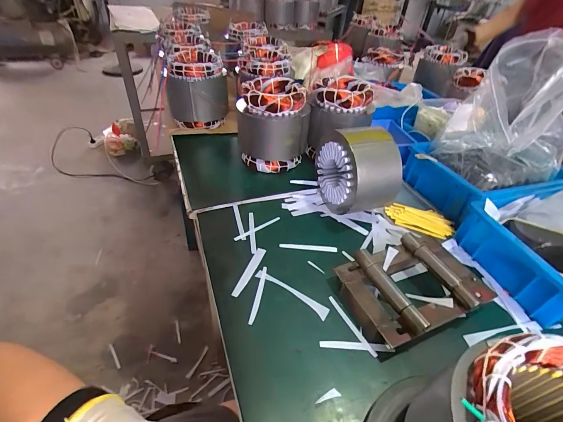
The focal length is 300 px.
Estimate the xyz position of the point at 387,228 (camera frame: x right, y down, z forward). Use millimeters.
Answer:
(197, 33, 560)

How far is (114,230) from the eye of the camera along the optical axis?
5.461 feet

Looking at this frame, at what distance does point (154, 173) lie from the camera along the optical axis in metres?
1.823

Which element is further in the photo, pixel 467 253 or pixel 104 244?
pixel 104 244

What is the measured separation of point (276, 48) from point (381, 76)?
353mm

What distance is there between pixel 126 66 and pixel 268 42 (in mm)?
954

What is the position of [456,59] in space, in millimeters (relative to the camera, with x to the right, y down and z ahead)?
(614, -532, 1060)

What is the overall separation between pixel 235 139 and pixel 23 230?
5.456ft

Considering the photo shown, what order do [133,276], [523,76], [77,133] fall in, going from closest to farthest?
[523,76], [133,276], [77,133]

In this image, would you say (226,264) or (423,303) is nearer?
(423,303)

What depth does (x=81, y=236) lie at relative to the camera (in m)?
1.648

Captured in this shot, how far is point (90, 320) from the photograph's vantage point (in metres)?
1.219

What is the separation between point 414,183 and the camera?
2.240 ft

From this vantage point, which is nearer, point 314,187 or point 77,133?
point 314,187

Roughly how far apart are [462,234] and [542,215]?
13.4 cm

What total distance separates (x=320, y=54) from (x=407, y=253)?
0.672m

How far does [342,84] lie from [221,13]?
0.845 m

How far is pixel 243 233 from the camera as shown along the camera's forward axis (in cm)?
52.9

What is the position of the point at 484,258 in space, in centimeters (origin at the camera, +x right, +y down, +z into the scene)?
(33.9, 7.9, 50.5)

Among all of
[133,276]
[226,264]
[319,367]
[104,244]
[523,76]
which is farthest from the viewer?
[104,244]

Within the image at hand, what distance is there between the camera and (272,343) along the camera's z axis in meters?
0.397

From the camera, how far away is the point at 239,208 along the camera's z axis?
57.8 centimetres

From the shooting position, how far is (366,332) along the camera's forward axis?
412 mm
